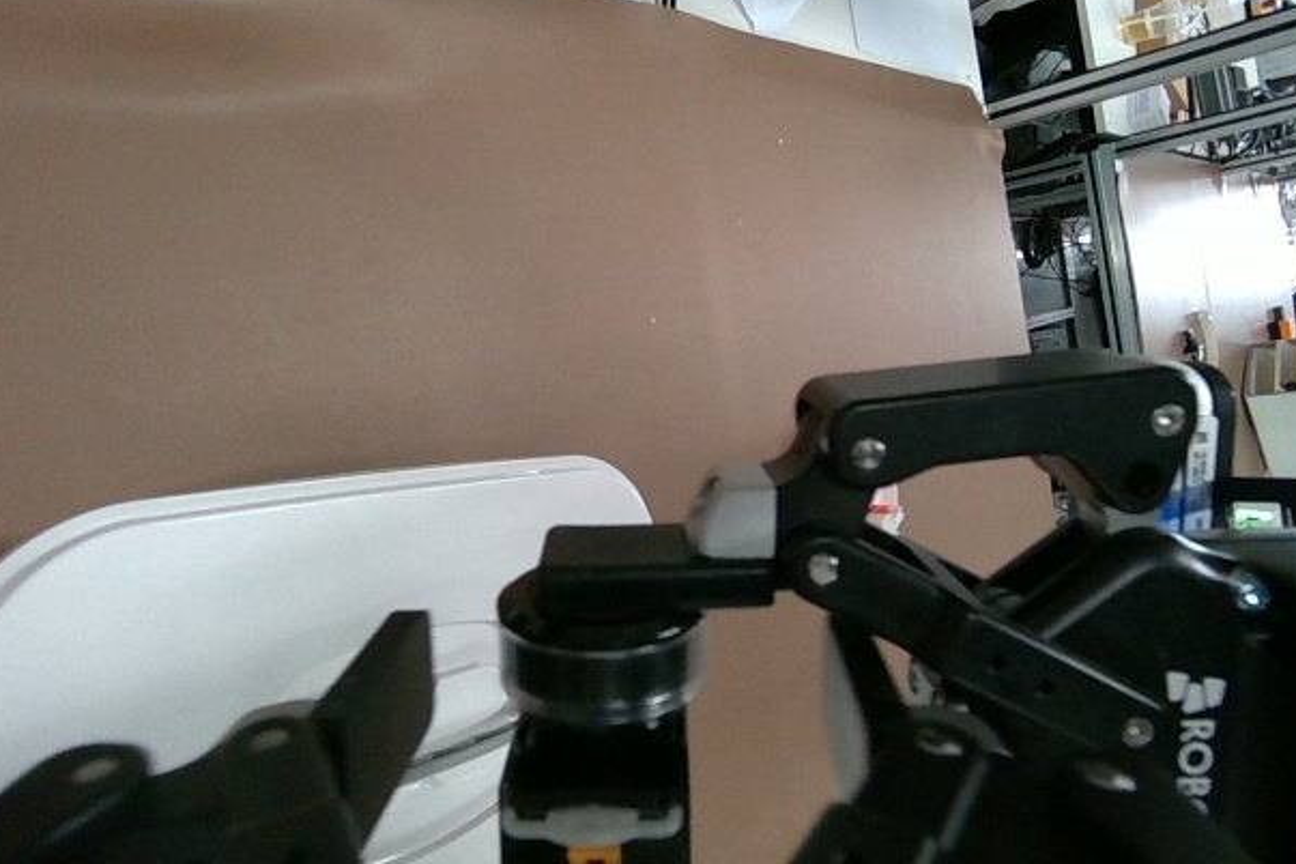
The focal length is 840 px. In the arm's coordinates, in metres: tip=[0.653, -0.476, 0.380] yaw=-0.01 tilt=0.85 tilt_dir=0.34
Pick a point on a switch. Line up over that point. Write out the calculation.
Switch: pixel (596, 693)
Going straight down, the gripper lands at: (225, 597)
Error right in the picture ≈ -0.023 m (measured parallel to the ground, though from here the point appears right of the landing spot)
Error up in the picture ≈ 0.002 m
Picture right, in the arm's axes = (cos(yaw), sin(yaw)) = (cos(-0.01), sin(-0.01)) = (1.000, -0.010)
Picture up, in the arm's axes = (-sin(yaw), cos(yaw)) = (0.010, 1.000)
Move = error right · picture right + error up · picture up = -0.023 · (1.000, -0.010) + 0.002 · (0.010, 1.000) = (-0.023, 0.002) m
New position = tip + move = (0.653, -0.476) + (-0.023, 0.002) = (0.630, -0.474) m
Length of the move = √((-0.023)² + 0.002²) = 0.023 m
Lined up before the move (within 0.02 m)? 0.023 ≥ 0.02, so no
